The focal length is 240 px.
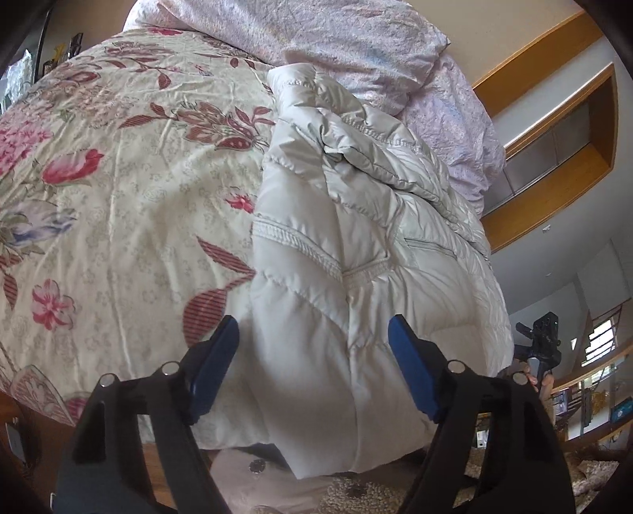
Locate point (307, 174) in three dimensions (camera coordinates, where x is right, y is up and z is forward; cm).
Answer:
(-0.6, 6.5, 18.1)

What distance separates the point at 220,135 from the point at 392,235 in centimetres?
17.2

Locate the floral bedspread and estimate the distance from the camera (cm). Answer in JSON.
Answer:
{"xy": [118, 197], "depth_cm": 10.2}

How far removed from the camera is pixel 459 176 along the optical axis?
0.606 meters

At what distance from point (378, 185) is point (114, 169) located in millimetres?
228

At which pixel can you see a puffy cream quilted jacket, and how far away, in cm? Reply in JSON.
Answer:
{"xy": [356, 245], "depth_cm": 16.0}

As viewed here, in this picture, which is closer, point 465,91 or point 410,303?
point 410,303

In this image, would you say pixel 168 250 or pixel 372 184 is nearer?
pixel 168 250

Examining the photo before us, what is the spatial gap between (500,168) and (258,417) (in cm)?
103.7

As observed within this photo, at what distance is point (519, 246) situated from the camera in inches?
57.28

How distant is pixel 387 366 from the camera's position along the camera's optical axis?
12.6cm

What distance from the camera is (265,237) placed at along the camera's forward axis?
0.127m

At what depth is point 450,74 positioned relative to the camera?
17.08 inches

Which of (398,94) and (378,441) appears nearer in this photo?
(378,441)

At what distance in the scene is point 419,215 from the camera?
0.253 meters

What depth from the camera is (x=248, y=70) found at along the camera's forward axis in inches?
10.83

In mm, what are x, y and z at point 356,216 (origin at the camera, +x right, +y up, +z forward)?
(30, 31, 177)

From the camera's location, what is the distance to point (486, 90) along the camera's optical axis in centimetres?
50.2

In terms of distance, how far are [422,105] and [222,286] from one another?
2.027 ft
